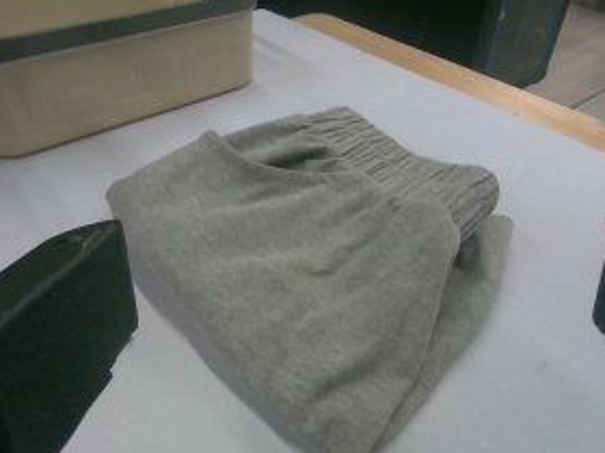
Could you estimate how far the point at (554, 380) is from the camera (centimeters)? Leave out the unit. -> 22.5
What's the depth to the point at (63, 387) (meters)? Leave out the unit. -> 0.065
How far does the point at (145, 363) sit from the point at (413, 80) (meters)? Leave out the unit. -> 0.398
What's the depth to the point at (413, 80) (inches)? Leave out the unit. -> 19.7
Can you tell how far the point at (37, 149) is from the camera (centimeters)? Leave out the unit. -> 38.3
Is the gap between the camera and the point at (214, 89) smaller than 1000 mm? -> yes
